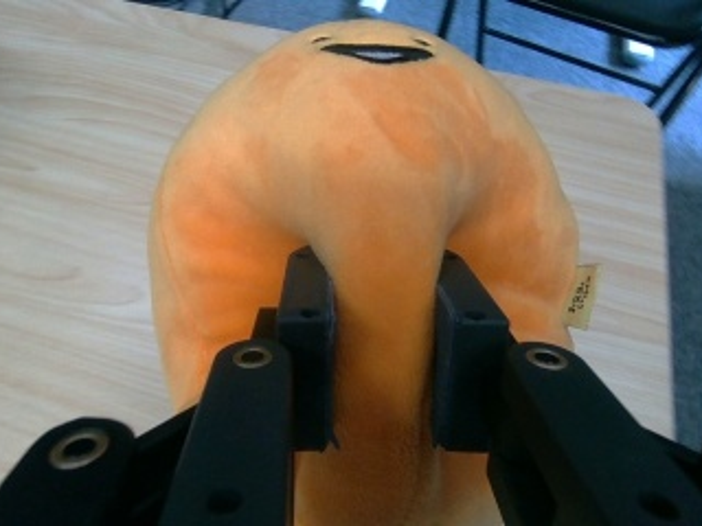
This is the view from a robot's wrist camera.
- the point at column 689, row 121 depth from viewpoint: 121.0 centimetres
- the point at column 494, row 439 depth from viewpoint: 8.1 centimetres
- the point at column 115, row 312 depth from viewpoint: 25.1 centimetres
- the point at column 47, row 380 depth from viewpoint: 23.0 centimetres
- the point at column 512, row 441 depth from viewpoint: 7.4 centimetres
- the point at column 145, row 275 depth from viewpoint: 26.3 centimetres
